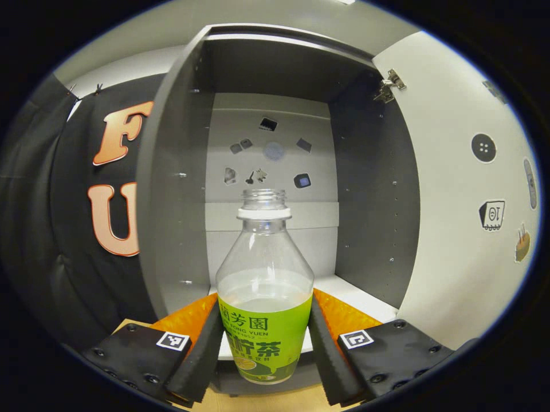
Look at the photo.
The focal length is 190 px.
[INFO] depth of the open grey cabinet at x=174, y=189: 20 cm
[INFO] larger camera distance the spot at pixel x=216, y=157 or the spot at pixel x=160, y=275: the spot at pixel x=216, y=157
[INFO] estimated depth of the spot at pixel x=340, y=269: 45 cm
[INFO] larger camera distance the spot at pixel x=263, y=141 or the spot at pixel x=253, y=239: the spot at pixel x=263, y=141
[INFO] closer to viewer the spot at pixel x=361, y=87 vs the spot at pixel x=176, y=285: the spot at pixel x=176, y=285
[INFO] Euclidean the spot at pixel x=253, y=239–the open grey cabinet at x=174, y=189: 15 cm
